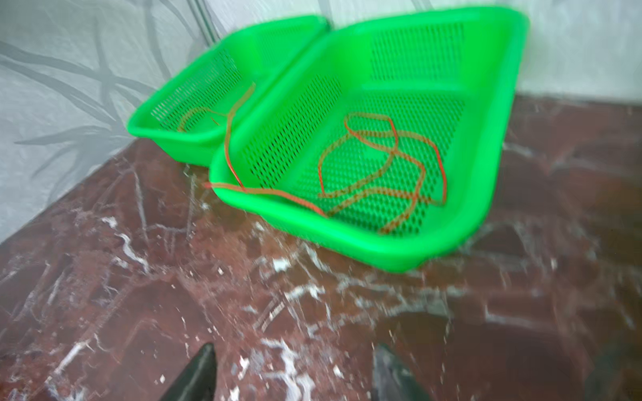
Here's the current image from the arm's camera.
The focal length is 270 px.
Input: How much is the distance from the point at (177, 372) to the point at (36, 146)?
A. 33.6 inches
B. 47.5 inches
C. 23.7 inches
D. 16.8 inches
Output: C
Input: distance the point at (110, 231) and the point at (442, 242)
A. 59.6 inches
B. 33.9 inches
C. 19.3 inches
D. 11.0 inches
Output: C
Input: Which is closer to where the photo was taken from, the point at (110, 231) or the point at (177, 372)?
A. the point at (177, 372)
B. the point at (110, 231)
Output: A
Input: I need to know which of the point at (323, 362) and the point at (36, 146) is farther from the camera.
A. the point at (323, 362)
B. the point at (36, 146)
Output: B
Input: Where along the depth axis is the point at (93, 34), counting from the camera?
A. 10.2 inches
B. 21.4 inches
Output: B
Input: From this vantage point, how far off is the point at (442, 242)?
A. 4.7 inches
B. 7.2 inches
C. 10.9 inches
D. 16.6 inches
Output: B
